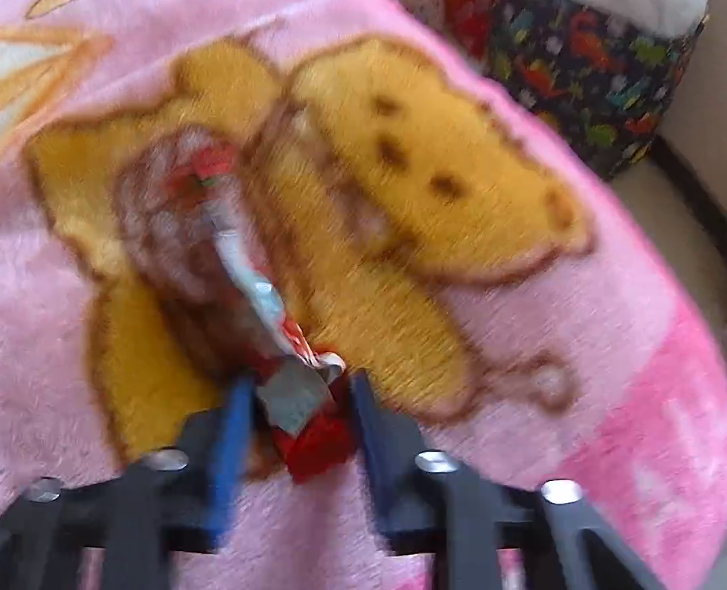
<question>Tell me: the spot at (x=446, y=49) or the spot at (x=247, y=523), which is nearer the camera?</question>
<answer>The spot at (x=247, y=523)</answer>
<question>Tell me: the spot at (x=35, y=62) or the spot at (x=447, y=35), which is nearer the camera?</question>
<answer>The spot at (x=35, y=62)</answer>
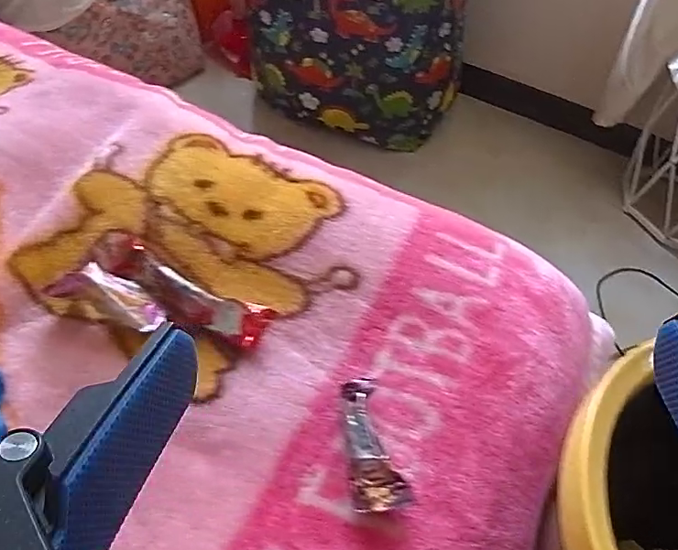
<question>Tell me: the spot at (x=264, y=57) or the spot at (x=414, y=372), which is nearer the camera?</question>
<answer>The spot at (x=414, y=372)</answer>
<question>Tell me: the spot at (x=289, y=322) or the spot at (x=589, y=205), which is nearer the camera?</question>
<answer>The spot at (x=289, y=322)</answer>
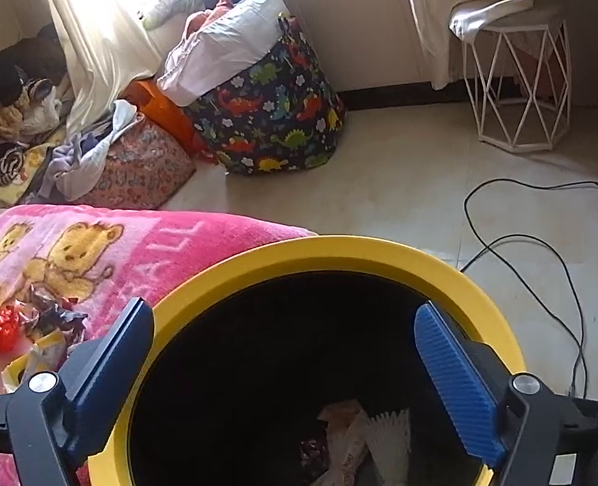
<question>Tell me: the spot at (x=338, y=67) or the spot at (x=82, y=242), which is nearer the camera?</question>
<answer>The spot at (x=82, y=242)</answer>
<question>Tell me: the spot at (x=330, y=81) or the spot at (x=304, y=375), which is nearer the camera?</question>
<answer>The spot at (x=304, y=375)</answer>
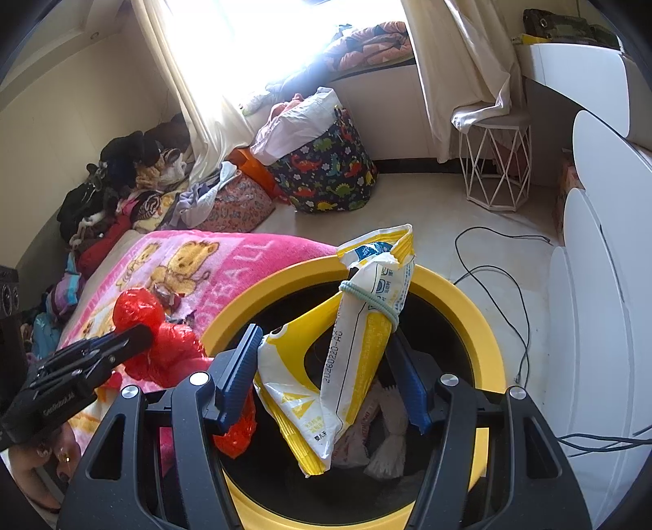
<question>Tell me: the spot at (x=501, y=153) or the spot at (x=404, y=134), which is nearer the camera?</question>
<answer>The spot at (x=501, y=153)</answer>
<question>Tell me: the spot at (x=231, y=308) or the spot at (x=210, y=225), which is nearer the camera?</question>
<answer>The spot at (x=231, y=308)</answer>
